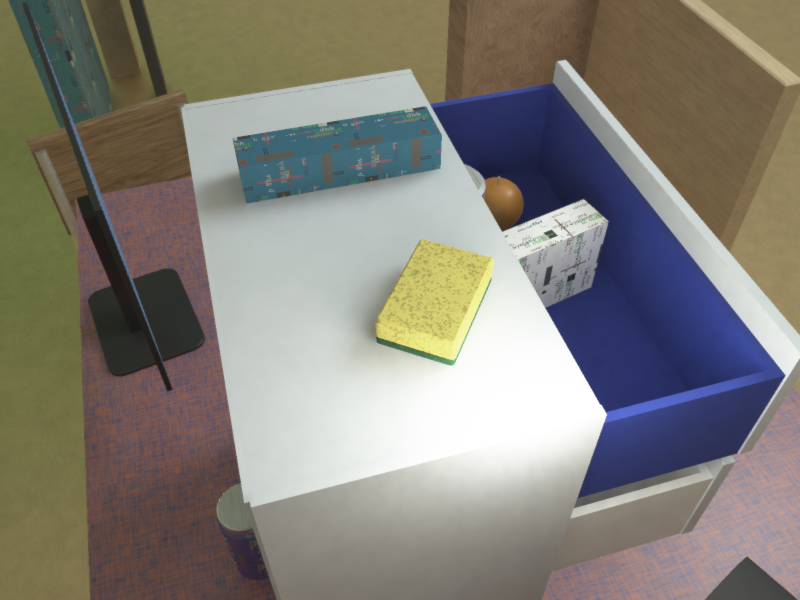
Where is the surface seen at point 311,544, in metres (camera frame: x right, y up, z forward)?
(-0.061, -0.168, 0.511)

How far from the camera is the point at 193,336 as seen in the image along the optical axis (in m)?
1.323

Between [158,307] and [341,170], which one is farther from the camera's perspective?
[158,307]

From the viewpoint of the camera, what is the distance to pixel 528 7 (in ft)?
7.445

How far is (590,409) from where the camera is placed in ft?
1.638

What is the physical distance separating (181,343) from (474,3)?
1.439 metres

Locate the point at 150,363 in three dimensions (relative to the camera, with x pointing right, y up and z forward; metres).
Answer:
(-0.430, -0.109, 1.284)

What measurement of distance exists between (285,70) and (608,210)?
3213mm

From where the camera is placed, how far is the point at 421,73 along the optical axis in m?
3.671

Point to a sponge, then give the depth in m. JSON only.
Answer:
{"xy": [434, 302], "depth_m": 0.532}

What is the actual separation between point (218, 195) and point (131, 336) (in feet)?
2.487

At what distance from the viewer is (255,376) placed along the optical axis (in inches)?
20.48

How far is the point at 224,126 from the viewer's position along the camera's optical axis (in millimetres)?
724

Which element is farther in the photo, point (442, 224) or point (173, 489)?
point (173, 489)

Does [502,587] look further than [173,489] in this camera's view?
No

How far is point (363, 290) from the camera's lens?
22.65 inches

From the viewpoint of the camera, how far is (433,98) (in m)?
3.520

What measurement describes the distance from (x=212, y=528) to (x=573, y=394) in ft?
2.463
